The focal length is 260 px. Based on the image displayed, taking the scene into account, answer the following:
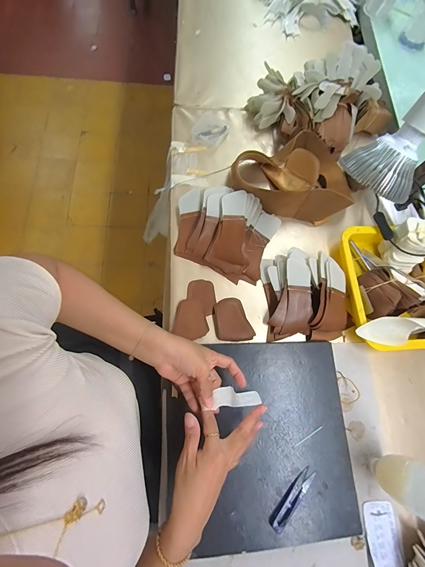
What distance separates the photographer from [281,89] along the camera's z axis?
2.080 feet

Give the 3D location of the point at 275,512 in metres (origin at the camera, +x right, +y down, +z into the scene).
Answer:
(0.097, 0.355, 0.404)

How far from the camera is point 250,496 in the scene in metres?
0.414

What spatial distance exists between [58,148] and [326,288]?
1.575 meters

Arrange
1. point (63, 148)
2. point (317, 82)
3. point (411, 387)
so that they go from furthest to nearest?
point (63, 148)
point (317, 82)
point (411, 387)

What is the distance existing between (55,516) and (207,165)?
0.635 meters

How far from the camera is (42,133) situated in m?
1.412

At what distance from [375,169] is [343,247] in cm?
25.8

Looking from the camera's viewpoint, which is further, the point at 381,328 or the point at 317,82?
the point at 317,82

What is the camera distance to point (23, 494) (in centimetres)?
15.7

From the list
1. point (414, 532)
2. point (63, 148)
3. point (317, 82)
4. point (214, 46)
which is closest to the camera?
point (414, 532)

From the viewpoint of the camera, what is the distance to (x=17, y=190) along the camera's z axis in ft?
4.611

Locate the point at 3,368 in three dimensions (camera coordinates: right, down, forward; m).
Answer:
(-0.135, 0.055, 0.167)

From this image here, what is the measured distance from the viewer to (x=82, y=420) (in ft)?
0.740

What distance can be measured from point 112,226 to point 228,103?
83.9 centimetres

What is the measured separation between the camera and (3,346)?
16.8 centimetres

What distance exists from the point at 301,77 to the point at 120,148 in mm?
1123

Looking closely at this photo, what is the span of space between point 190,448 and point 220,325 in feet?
0.722

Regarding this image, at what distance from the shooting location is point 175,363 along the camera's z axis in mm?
358

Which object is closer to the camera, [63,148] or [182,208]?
[182,208]

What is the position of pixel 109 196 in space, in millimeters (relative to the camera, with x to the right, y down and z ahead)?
(-539, -451, 1375)

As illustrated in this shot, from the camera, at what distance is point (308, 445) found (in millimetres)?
442
